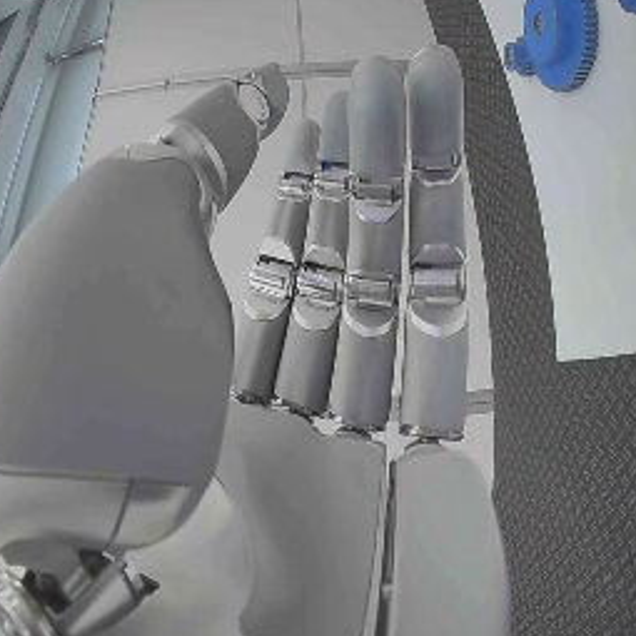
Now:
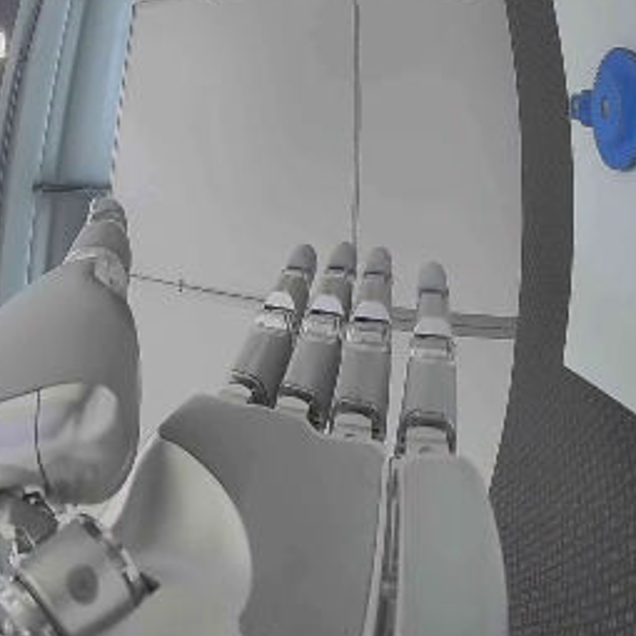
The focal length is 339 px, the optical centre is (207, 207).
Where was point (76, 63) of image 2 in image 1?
[35, 158]
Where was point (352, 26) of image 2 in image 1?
[303, 118]
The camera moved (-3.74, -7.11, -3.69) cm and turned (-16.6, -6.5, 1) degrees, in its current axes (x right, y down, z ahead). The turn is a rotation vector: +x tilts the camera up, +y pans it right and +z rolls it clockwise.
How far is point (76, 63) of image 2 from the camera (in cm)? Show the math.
In image 1: (35, 158)
Lens distortion: too large to triangulate
Depth ≈ 183.0 cm
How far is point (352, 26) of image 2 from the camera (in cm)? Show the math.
In image 1: (303, 118)
Lens distortion: too large to triangulate
Depth ≈ 94.1 cm
